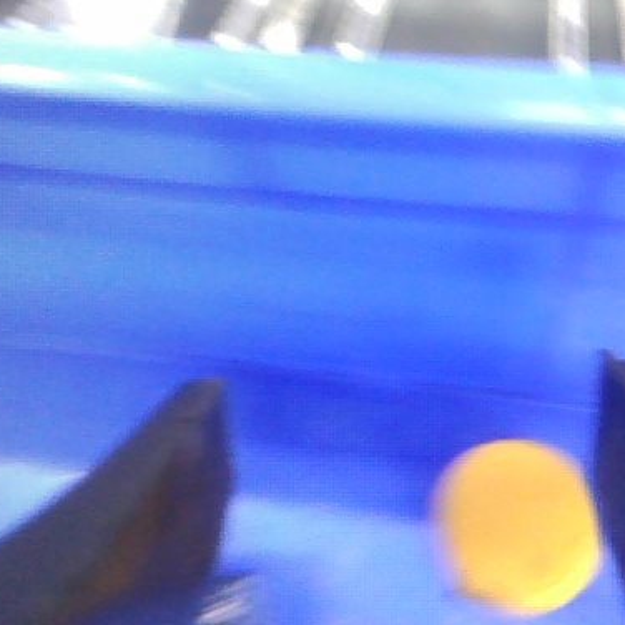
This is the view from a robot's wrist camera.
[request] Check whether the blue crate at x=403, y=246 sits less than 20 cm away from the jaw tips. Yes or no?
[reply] Yes
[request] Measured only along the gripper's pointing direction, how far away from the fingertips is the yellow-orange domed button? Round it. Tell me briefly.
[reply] 7 cm in the pointing direction.
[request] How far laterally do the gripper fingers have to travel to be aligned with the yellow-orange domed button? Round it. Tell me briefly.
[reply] It comes to 3 cm to the right.
